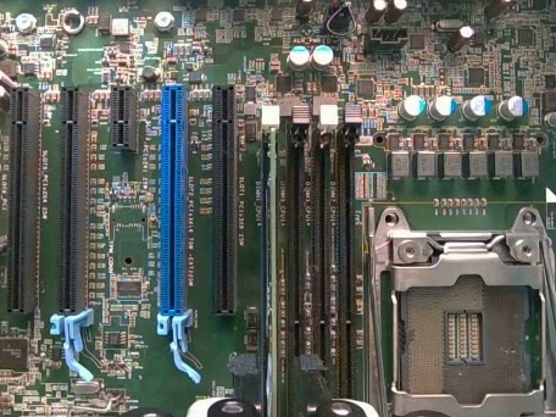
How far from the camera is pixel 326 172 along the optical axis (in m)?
0.20

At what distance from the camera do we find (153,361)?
7.70 inches

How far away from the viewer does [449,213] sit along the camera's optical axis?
200 mm

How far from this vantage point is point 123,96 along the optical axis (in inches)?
7.42

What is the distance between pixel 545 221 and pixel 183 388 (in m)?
0.16

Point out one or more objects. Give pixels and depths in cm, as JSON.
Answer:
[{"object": "metal-framed processor socket", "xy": [463, 312], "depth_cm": 19.8}]

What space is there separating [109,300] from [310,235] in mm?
86

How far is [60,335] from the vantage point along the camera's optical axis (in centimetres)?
19.4

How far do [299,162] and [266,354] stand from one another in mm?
78

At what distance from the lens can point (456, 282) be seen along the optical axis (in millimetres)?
197

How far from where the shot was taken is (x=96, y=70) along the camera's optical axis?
195mm

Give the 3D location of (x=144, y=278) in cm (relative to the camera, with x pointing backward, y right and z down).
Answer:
(-19.6, -5.5, 2.9)

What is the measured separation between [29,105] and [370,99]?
138 millimetres

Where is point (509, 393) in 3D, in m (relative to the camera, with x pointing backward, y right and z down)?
(-0.198, 0.092, 0.074)

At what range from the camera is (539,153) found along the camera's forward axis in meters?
0.20
